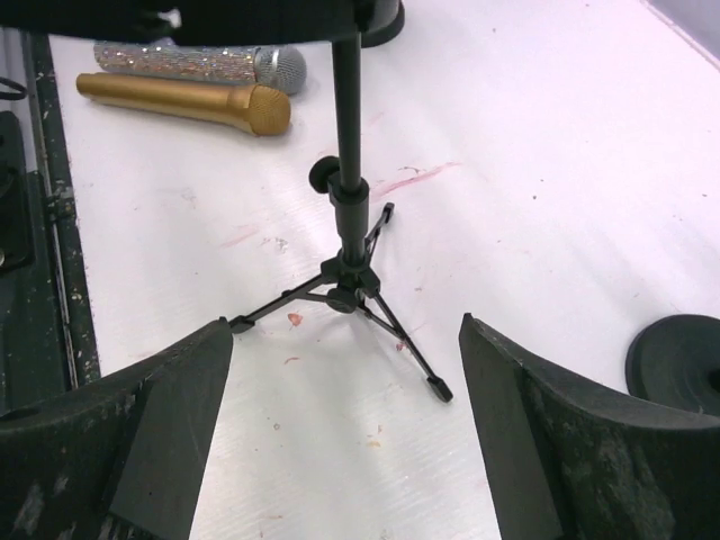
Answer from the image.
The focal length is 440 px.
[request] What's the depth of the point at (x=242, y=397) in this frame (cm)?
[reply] ~34.0 centimeters
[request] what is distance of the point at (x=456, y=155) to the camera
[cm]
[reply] ~44.7 centimeters
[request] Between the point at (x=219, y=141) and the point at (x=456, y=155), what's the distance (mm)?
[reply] ~244 millimeters
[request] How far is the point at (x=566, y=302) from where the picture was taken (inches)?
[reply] ~14.8 inches
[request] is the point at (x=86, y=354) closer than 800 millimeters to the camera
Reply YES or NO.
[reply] YES
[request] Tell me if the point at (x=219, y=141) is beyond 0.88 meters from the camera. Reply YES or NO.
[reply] NO
